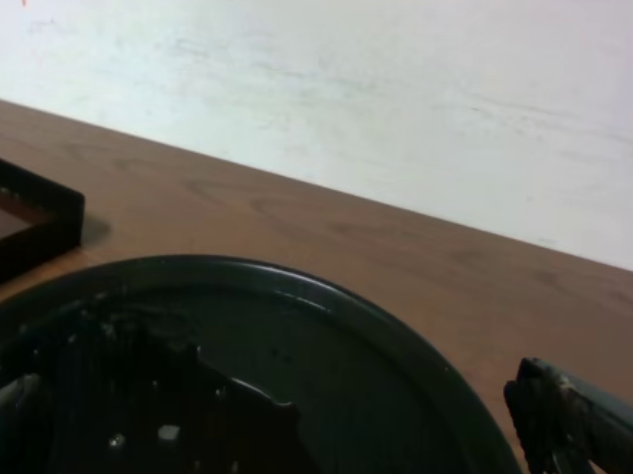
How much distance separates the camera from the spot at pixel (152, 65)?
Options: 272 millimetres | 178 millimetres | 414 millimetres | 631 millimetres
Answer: 631 millimetres
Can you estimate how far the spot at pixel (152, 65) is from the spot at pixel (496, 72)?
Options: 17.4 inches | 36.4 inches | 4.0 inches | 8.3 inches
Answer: 17.4 inches
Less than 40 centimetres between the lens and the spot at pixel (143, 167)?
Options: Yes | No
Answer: No
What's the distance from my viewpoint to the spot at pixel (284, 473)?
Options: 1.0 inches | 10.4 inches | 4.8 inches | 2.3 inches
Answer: 10.4 inches
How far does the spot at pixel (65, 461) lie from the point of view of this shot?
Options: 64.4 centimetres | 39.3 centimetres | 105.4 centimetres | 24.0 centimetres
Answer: 24.0 centimetres
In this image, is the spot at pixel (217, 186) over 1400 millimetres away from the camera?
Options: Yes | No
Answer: No
